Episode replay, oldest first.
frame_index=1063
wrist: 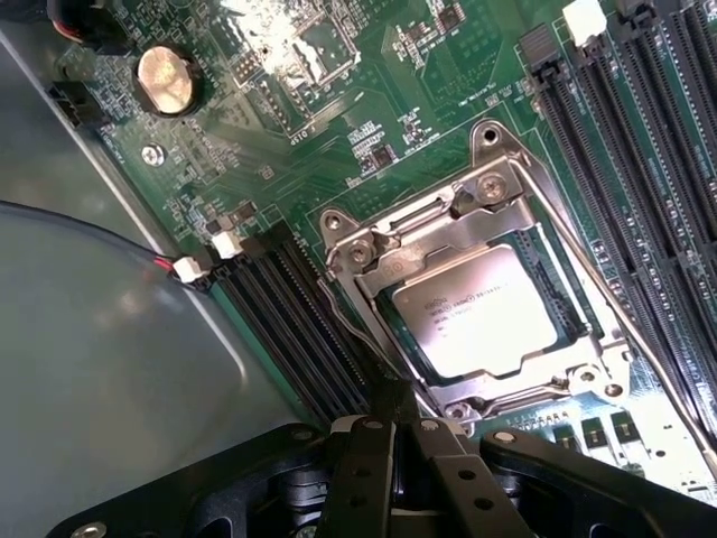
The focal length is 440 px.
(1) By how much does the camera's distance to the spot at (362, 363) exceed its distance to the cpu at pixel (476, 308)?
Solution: 2.9 cm
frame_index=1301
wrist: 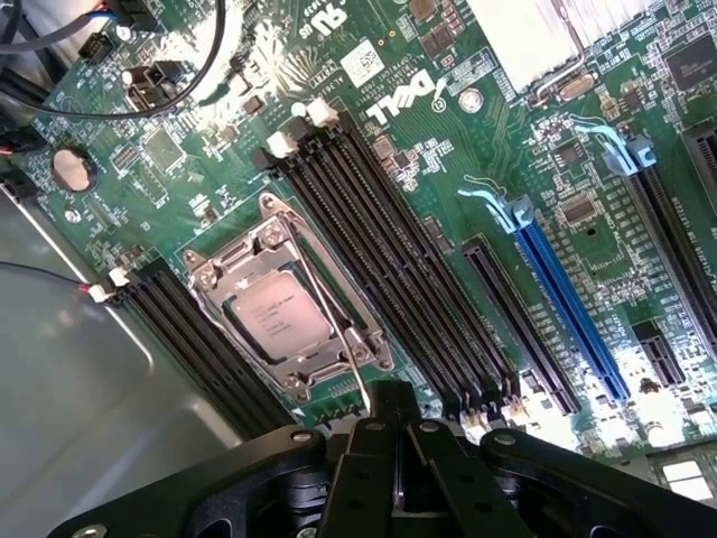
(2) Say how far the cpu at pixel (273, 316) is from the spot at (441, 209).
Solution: 9.5 cm
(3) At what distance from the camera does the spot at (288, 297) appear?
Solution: 20.7 cm
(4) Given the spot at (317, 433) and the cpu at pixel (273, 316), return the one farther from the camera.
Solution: the cpu at pixel (273, 316)
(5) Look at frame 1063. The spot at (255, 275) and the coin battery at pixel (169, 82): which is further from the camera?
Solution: the spot at (255, 275)
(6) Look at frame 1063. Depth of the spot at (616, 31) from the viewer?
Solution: 10.1 cm
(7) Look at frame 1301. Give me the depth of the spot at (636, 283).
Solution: 17.0 cm
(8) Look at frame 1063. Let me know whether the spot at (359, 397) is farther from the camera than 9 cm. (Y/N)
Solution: Y
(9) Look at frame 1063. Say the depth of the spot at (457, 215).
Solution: 13.3 cm
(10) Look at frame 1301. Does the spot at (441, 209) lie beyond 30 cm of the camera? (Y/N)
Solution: N
